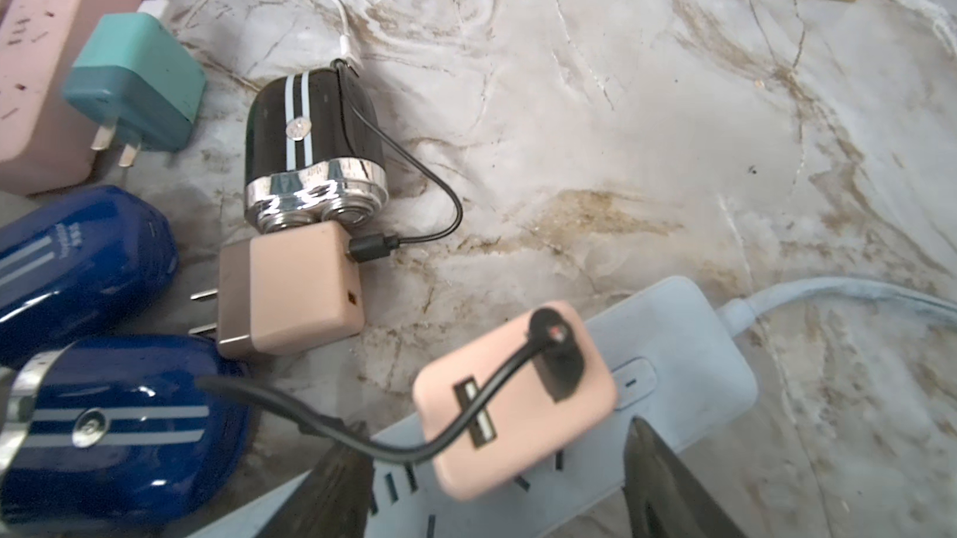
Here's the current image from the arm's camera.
The teal adapter near [135, 79], left of the hand or right of it? Reply in plain English. I'd say left.
Give the lateral move that would center the gripper on the pale blue power strip near [673, 357]. Reply in plain English. Should be 5.5 cm right.
From what the wrist cam shows, up or down to be dead-on the teal adapter near [135, 79]? Reply in plain English. Up, in its own frame.
depth from camera for the teal adapter near [135, 79]
Reply in plain English. The teal adapter near [135, 79] sits about 16.9 cm away.
